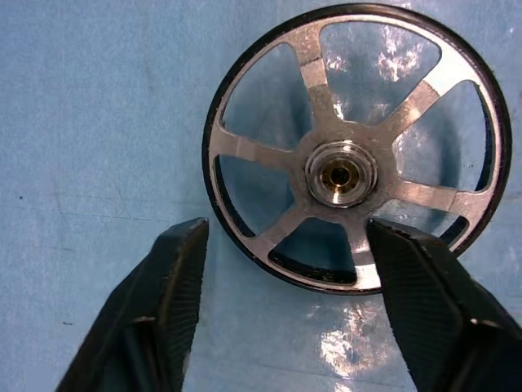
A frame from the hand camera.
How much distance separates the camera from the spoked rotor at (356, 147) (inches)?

Roughly 3.7 inches

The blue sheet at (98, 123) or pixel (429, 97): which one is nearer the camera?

Pixel (429, 97)

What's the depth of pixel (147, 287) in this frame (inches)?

Roughly 2.6 inches

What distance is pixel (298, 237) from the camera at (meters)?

Roughly 0.124 meters

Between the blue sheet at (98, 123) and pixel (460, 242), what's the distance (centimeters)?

Roughly 14.6 centimeters

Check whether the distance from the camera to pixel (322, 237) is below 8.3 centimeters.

No

